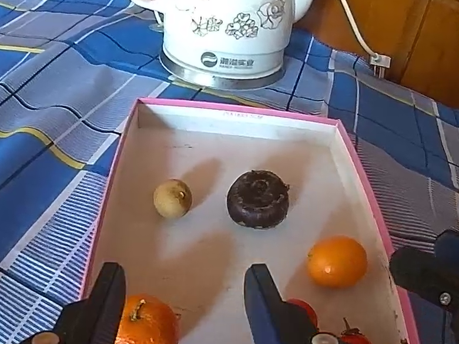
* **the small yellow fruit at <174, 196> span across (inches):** 1.0
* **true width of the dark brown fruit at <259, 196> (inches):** 1.7
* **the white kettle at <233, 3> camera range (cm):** 32.7
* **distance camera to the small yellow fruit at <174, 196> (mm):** 237
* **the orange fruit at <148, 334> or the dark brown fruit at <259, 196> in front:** orange fruit
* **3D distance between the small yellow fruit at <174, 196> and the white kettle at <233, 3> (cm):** 21.4
